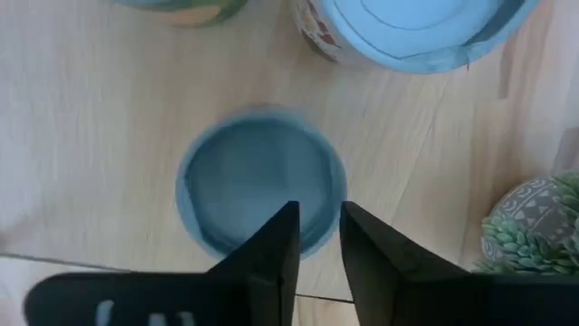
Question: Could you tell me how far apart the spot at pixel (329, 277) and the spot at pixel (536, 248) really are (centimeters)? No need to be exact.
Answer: 11

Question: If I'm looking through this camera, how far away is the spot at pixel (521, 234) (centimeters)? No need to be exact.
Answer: 16

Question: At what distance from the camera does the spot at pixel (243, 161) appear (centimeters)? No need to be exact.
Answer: 14

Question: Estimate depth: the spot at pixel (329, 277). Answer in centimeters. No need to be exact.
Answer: 17

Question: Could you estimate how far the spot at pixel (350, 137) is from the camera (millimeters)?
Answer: 142

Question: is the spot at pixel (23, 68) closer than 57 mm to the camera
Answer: no

